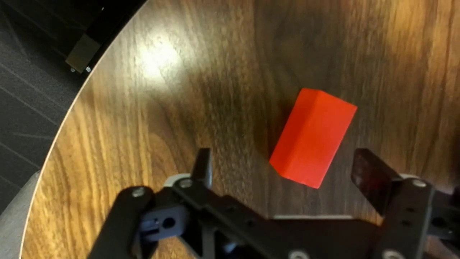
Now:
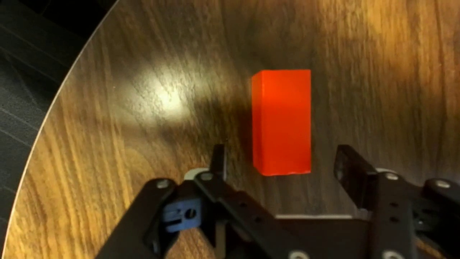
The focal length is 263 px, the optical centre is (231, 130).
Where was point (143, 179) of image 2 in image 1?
[162, 163]
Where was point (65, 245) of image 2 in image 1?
[85, 214]
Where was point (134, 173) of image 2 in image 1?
[155, 157]
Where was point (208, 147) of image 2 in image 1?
[224, 140]
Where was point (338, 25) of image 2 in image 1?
[358, 42]
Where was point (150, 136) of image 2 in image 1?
[173, 125]
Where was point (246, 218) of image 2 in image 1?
on the gripper
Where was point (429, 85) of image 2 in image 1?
[429, 107]
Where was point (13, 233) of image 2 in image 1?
[38, 199]
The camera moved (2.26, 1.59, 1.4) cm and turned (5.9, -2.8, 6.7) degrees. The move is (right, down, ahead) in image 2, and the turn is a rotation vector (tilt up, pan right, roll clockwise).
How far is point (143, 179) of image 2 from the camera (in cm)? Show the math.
Same point in image 1: (162, 163)
Lens distortion: small
With the camera's turn undone = (162, 163) rotated by (-5.9, 2.8, -6.7) degrees = (180, 198)
Parallax in x = 180 − 143 = 37 px
Pixels from centre = 180 − 231 = -51 px
Depth = (focal length × move right − pixels from centre × move ahead) ÷ parallax = (263 × 2.26 − (-51) × 1.4) ÷ 37 = (594.38 − (-71.4)) ÷ 37 = 665.78 ÷ 37 = 18.0 cm
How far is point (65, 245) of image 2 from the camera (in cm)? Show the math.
Same point in image 1: (85, 214)
Lens distortion: small
With the camera's turn undone = (85, 214) rotated by (-5.9, 2.8, -6.7) degrees = (108, 259)
Parallax in x = 108 − 65 = 43 px
Pixels from centre = 108 − 231 = -123 px
Depth = (focal length × move right − pixels from centre × move ahead) ÷ parallax = (263 × 2.26 − (-123) × 1.4) ÷ 43 = (594.38 − (-172.2)) ÷ 43 = 766.58 ÷ 43 = 17.8 cm
